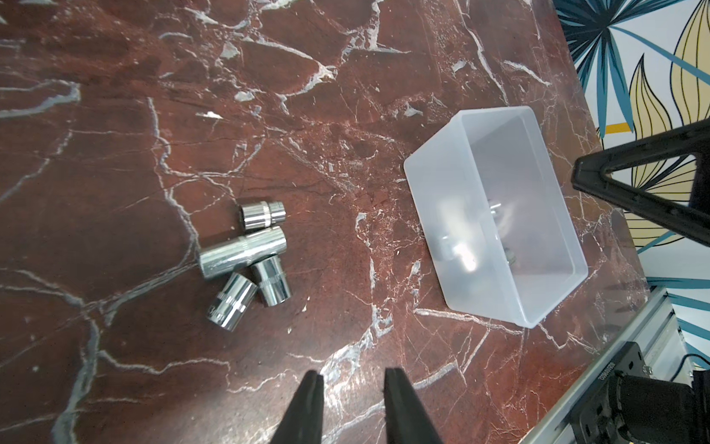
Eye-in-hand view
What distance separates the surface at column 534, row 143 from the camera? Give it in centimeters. Roughly 25.5 centimeters.
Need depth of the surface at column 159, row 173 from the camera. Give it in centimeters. Roughly 16.2 centimeters.
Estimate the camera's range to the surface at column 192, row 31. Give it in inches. Roughly 7.3 inches.
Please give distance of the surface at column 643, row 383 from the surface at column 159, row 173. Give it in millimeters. Roughly 510 millimeters.
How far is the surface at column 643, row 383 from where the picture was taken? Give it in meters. Roughly 0.331 meters.
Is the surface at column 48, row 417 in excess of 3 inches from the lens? Yes.
